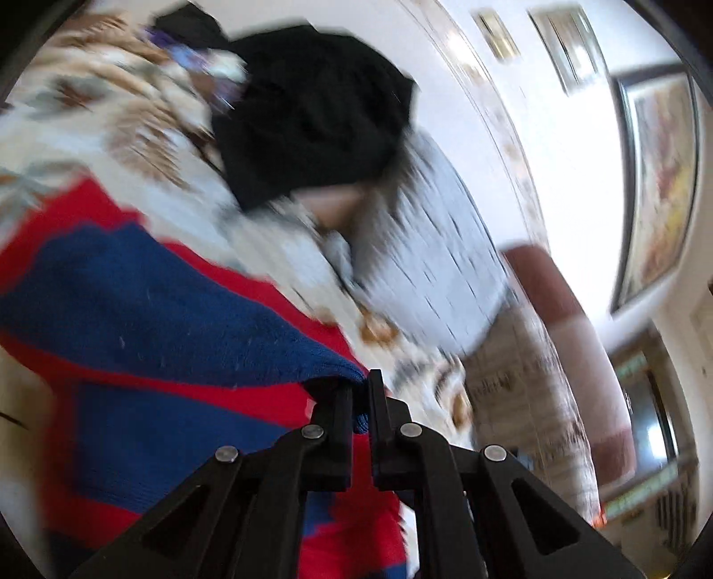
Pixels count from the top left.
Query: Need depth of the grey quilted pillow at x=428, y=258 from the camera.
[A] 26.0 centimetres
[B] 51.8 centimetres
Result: B
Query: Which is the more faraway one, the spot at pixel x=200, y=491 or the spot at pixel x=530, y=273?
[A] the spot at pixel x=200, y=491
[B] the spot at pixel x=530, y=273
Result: B
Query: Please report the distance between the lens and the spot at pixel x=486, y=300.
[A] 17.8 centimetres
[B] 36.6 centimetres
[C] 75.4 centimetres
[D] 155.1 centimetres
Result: C
